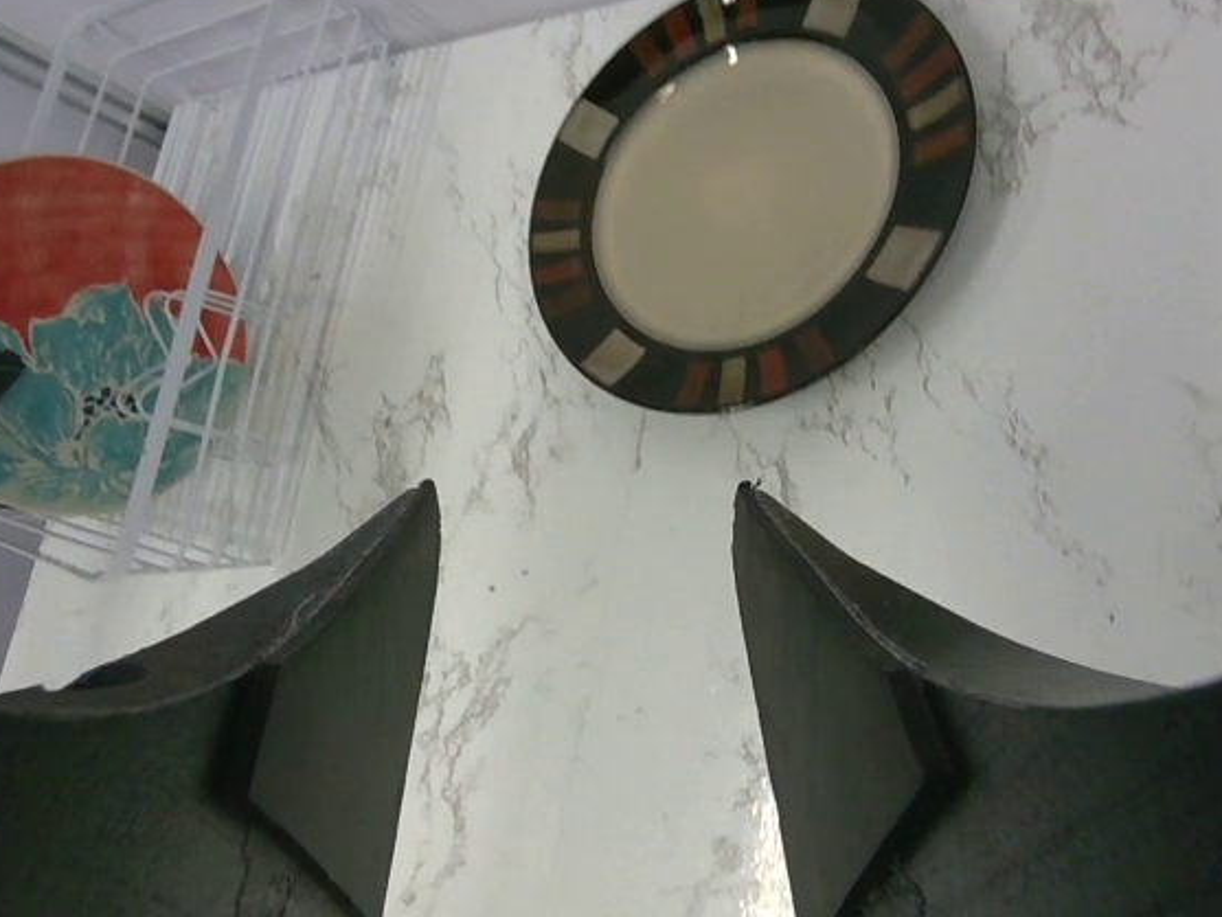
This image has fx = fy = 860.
Farther one, the plate at <753, 191> or the dish rack?
dish rack
Find the true width of the plate at <753, 191>. [millimeters] Number only.
220
